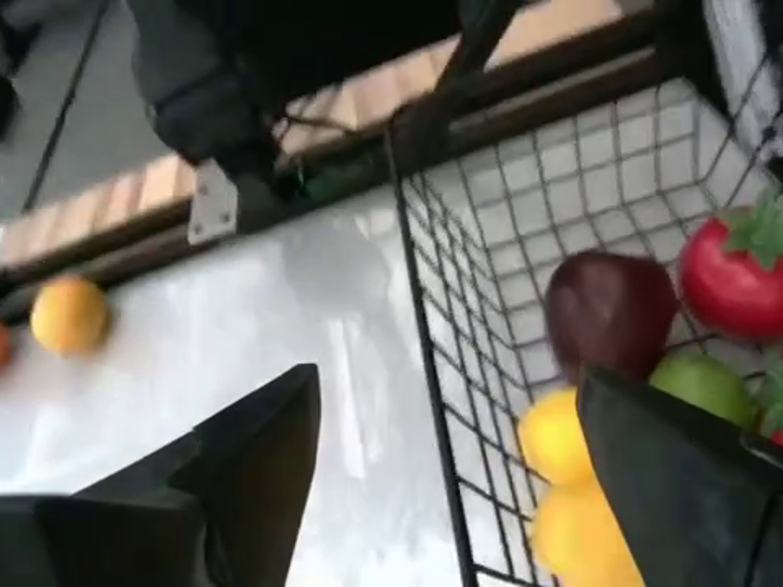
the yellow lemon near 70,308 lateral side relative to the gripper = left
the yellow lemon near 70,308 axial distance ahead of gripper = 31.8 centimetres
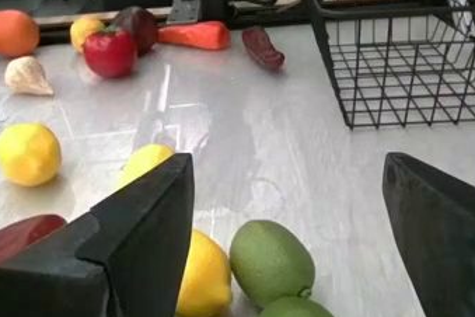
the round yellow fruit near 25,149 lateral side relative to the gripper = left
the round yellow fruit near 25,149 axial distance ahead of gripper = 23.6 centimetres
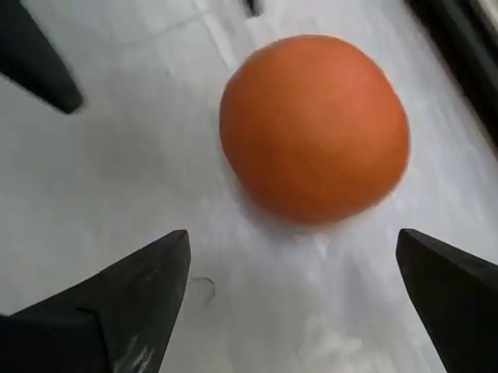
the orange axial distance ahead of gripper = 2.4 centimetres
